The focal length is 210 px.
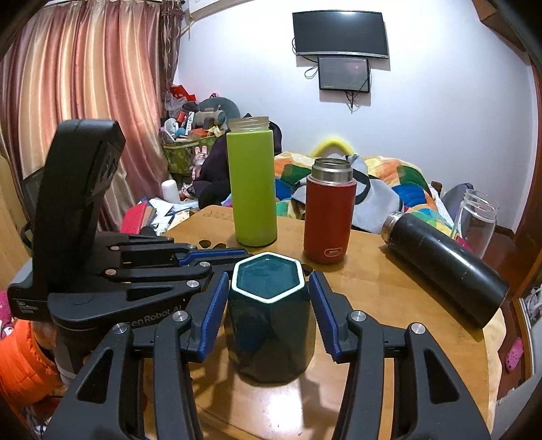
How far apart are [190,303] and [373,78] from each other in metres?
1.82

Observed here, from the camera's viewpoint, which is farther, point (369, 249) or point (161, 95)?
point (161, 95)

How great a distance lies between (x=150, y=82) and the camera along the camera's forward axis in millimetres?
1459

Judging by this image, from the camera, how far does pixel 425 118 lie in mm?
1129

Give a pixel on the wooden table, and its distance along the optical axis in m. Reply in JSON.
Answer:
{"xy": [390, 305], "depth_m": 0.191}

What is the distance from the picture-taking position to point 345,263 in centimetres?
26.3

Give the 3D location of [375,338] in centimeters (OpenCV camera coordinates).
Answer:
(4.0, 4.2, 6.1)

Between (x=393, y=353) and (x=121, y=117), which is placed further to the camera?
(x=121, y=117)

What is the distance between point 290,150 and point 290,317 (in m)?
1.86

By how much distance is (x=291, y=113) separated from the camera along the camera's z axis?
1.62m

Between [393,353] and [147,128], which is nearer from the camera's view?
[393,353]

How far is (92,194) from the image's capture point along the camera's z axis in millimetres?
72

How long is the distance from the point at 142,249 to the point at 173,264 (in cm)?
2.8

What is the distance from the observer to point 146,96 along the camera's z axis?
147.2 centimetres

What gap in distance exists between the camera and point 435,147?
119.9cm

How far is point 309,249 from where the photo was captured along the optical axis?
266 mm

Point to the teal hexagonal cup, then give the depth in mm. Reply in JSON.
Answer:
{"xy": [271, 315], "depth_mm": 103}

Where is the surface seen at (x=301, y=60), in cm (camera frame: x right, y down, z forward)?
(29.5, -136.0, 132.0)

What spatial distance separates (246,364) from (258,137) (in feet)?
0.77
